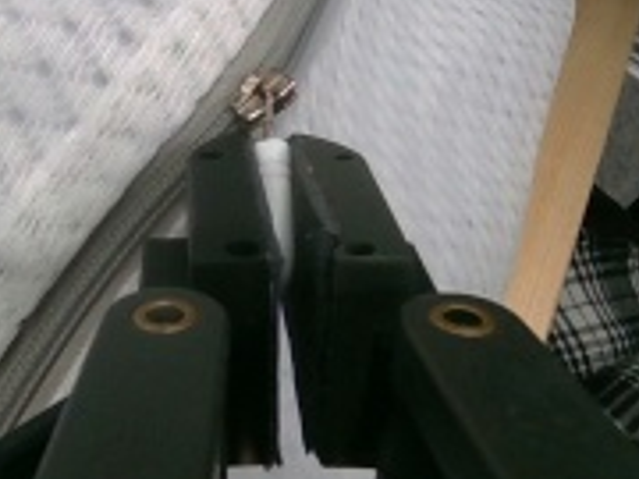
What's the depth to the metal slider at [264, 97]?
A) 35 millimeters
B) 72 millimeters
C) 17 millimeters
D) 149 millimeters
D
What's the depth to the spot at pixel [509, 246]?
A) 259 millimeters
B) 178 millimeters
B
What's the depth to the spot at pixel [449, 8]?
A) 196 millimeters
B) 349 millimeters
A
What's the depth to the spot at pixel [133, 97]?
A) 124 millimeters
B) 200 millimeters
A
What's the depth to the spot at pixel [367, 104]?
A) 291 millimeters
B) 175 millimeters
B
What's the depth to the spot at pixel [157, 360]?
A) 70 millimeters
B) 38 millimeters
A
